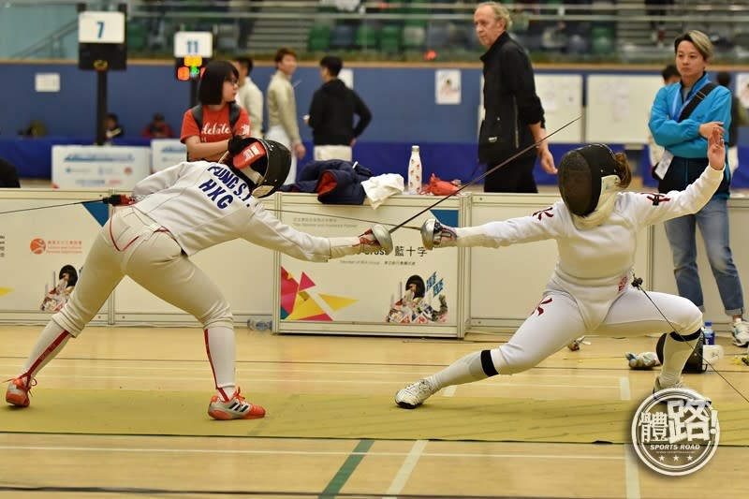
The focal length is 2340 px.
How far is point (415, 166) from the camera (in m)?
15.514
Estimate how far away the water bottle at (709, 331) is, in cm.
1384.5
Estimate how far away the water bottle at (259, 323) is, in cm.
1565.8
